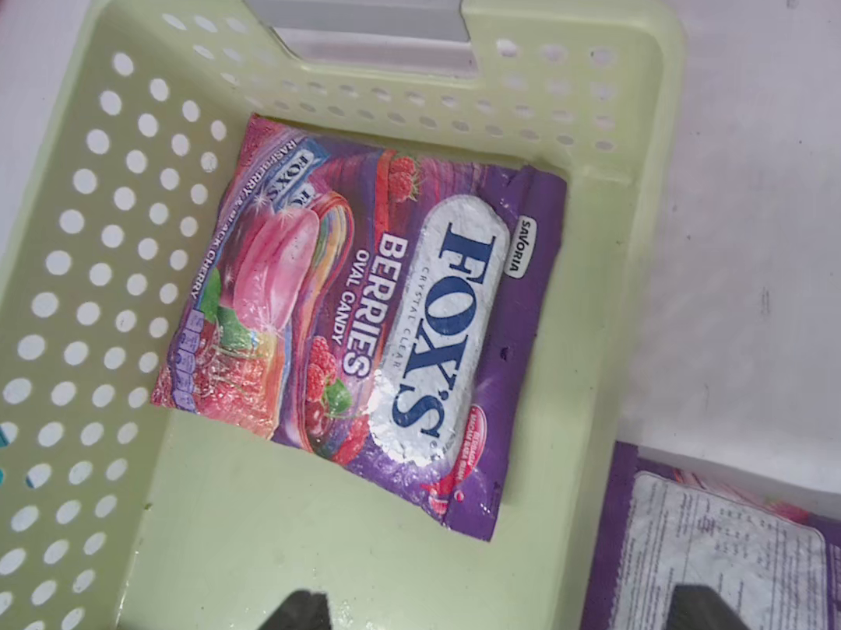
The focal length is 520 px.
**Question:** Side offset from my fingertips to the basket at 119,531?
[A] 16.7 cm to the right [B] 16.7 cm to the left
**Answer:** B

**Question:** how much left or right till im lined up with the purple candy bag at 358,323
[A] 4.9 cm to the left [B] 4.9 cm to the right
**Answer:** A

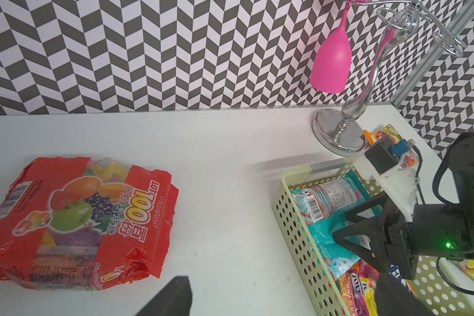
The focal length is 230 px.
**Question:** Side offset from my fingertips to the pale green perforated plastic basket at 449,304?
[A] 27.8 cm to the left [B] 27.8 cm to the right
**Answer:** B

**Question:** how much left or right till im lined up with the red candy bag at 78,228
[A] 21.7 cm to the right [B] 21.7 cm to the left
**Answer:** B

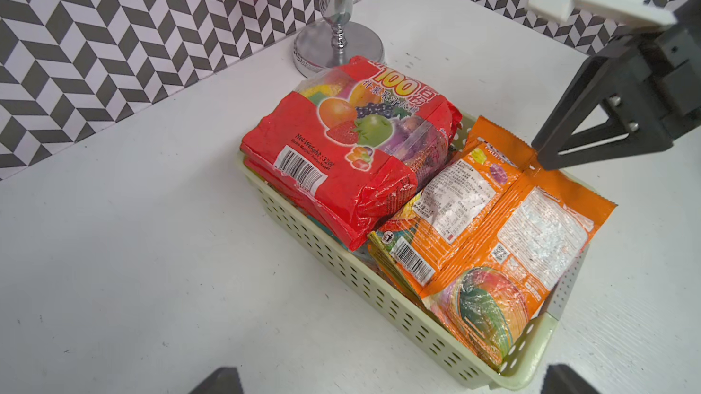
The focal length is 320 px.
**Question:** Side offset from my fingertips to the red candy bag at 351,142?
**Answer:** 1.8 cm to the left

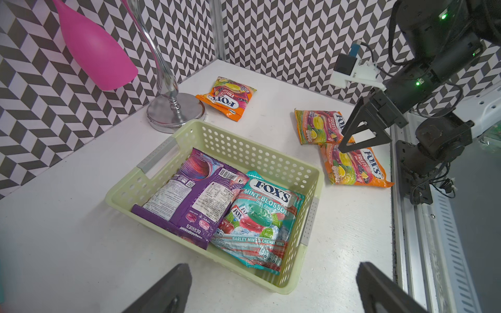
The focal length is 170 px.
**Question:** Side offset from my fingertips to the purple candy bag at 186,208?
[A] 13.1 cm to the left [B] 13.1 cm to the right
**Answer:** A

